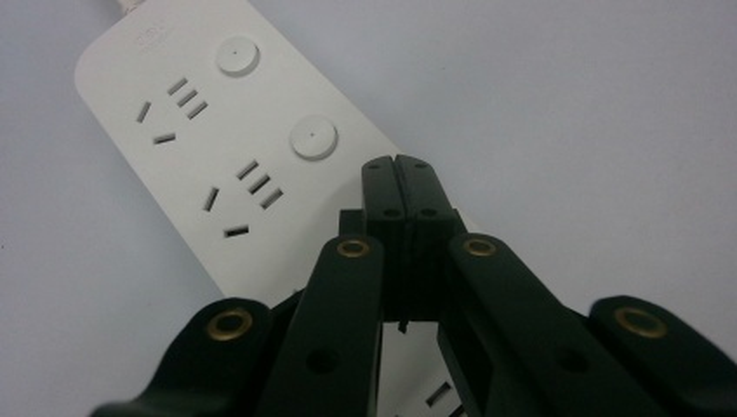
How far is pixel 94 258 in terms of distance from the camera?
149mm

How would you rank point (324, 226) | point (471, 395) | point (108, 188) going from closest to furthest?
point (471, 395) → point (324, 226) → point (108, 188)

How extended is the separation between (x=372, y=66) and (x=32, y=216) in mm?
156

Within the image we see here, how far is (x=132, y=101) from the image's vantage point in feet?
0.42

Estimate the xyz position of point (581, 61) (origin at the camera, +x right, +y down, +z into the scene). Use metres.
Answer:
(0.085, -0.059, 0.149)

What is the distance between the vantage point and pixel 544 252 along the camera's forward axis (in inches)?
5.19

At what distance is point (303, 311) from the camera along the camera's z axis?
0.06 m

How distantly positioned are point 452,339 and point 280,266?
0.05 m

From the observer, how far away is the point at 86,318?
0.14m

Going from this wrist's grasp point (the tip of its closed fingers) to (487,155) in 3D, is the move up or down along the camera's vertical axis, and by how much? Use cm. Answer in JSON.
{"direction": "up", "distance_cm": 2.2}

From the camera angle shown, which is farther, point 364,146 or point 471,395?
point 364,146

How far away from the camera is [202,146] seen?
0.12 metres

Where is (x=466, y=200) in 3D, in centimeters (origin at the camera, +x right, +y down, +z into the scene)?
(3.6, -0.3, 14.0)

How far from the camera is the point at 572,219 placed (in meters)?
0.13

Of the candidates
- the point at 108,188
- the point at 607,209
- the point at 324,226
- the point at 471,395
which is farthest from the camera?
the point at 108,188

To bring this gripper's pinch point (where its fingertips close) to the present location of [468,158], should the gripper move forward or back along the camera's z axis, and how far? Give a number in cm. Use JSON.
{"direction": "forward", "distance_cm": 3.2}

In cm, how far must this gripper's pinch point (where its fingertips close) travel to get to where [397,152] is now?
1.9

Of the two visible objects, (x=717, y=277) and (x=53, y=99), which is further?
(x=53, y=99)

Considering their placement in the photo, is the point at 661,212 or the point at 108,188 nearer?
the point at 661,212

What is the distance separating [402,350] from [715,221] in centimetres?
12.2

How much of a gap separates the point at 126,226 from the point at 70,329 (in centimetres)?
4.3

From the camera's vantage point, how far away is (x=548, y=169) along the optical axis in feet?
0.46

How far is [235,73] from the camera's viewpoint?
0.13 m

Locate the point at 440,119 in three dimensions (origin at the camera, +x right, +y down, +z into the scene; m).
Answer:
(0.028, -0.036, 0.149)

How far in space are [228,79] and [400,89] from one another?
0.218 ft

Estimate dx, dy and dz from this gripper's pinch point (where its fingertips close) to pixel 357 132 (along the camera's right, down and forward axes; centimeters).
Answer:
(-1.3, -2.6, 0.7)

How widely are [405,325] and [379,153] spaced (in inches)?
2.05
